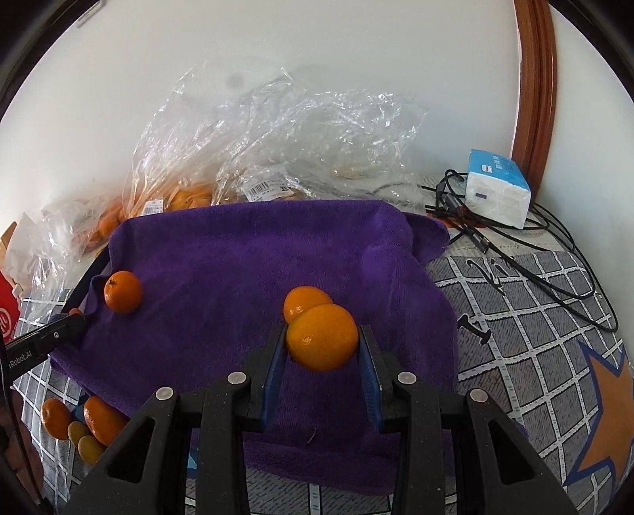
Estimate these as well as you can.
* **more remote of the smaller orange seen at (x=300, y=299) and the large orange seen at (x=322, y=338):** smaller orange
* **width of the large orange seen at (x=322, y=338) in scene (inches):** 1.3
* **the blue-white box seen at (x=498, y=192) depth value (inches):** 8.9
